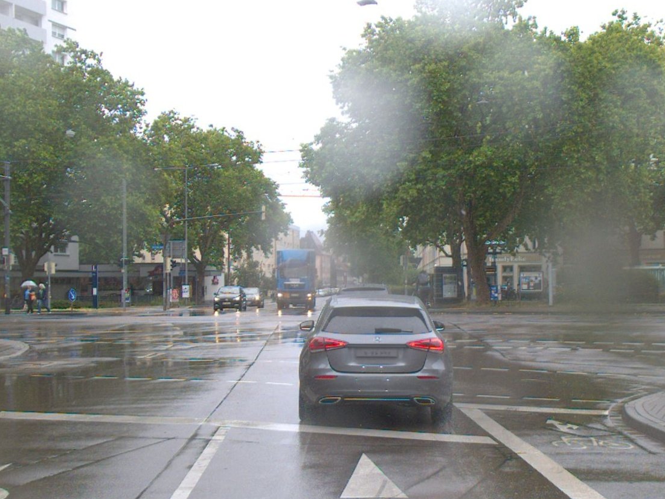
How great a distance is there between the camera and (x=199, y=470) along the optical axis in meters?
8.23

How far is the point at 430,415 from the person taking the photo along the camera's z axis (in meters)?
10.4

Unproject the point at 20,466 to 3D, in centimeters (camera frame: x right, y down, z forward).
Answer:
(-279, 184, 872)

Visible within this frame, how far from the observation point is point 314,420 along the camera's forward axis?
10.4 metres

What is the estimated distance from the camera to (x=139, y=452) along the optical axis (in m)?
9.20

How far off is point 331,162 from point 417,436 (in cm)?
4865

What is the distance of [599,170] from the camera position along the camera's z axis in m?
53.7

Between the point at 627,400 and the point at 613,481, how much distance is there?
21.8ft

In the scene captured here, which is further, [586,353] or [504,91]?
[504,91]

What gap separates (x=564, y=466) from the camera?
8284 mm

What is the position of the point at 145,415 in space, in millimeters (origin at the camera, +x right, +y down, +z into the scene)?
(-2254, 1919, 11775)

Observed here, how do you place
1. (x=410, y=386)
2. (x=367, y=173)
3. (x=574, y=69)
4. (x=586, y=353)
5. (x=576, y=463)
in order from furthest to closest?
(x=367, y=173)
(x=574, y=69)
(x=586, y=353)
(x=410, y=386)
(x=576, y=463)

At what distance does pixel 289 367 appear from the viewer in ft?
34.0

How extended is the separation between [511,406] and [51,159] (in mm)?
66643

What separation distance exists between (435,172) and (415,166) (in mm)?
1136

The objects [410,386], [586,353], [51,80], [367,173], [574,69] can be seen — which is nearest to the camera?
[410,386]

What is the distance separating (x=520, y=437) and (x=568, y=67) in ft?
150

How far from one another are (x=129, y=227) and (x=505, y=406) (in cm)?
6786

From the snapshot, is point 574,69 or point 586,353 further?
point 574,69

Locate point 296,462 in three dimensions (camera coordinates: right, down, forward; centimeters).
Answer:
(-33, 186, 890)

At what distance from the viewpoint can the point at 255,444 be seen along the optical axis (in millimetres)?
10023

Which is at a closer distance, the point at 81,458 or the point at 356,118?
the point at 81,458

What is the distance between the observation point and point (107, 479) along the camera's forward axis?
25.8ft
